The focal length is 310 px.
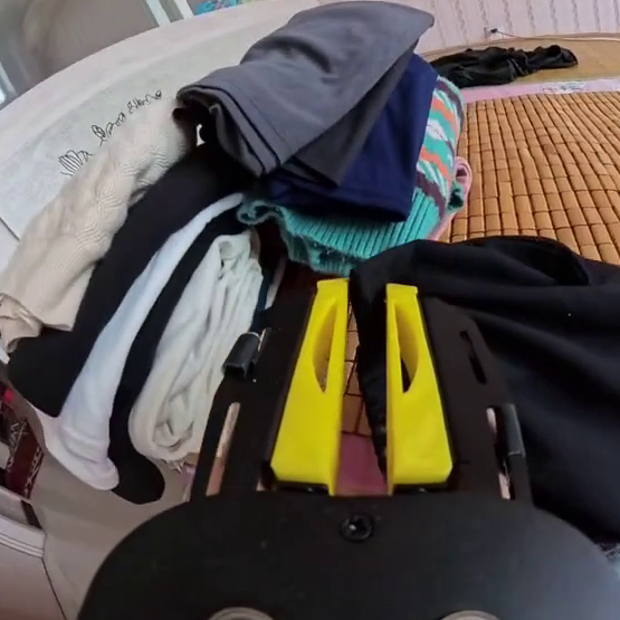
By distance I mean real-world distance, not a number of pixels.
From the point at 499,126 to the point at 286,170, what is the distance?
626 mm

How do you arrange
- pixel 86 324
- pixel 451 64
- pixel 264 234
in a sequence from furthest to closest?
1. pixel 451 64
2. pixel 264 234
3. pixel 86 324

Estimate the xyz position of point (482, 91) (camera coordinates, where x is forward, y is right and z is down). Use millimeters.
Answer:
(754, 534, -710)

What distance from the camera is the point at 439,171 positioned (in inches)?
13.42

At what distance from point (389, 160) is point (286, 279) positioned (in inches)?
11.66

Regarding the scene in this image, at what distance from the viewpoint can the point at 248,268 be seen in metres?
0.423

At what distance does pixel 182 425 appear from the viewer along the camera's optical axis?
1.018 ft

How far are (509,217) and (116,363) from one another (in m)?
0.540

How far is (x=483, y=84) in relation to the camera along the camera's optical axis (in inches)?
30.90

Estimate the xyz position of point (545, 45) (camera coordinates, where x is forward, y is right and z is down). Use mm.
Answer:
(895, 1116, -1318)

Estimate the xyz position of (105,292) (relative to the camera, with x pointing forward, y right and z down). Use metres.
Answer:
(0.258, -0.187, -0.012)

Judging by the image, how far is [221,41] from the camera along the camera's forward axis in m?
0.892

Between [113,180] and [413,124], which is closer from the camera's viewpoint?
[113,180]

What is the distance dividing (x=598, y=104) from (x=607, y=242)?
1.940 ft

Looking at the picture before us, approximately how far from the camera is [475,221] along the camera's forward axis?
0.437 metres

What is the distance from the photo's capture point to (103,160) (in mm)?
269

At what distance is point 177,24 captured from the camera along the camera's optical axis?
74.7 cm

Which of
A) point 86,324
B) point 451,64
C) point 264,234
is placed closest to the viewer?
point 86,324

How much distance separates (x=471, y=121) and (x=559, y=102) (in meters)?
0.277

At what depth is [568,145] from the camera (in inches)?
17.08

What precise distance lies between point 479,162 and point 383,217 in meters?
0.379

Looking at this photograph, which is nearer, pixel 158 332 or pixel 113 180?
pixel 113 180
